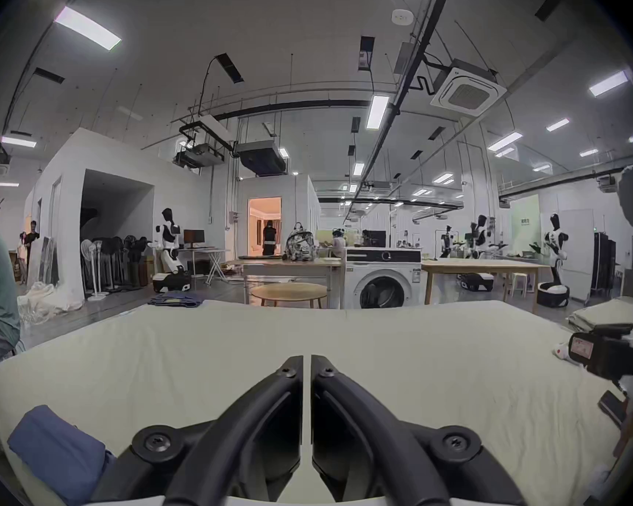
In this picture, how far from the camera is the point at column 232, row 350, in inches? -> That's 21.0 in.
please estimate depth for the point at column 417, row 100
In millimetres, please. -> The depth is 4599 mm.
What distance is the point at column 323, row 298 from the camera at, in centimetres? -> Close to 179.5 cm.
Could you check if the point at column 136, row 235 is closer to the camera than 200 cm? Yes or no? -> No.
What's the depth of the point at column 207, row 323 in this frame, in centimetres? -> 69.5 cm or so.
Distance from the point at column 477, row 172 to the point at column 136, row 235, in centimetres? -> Around 975.9 cm.
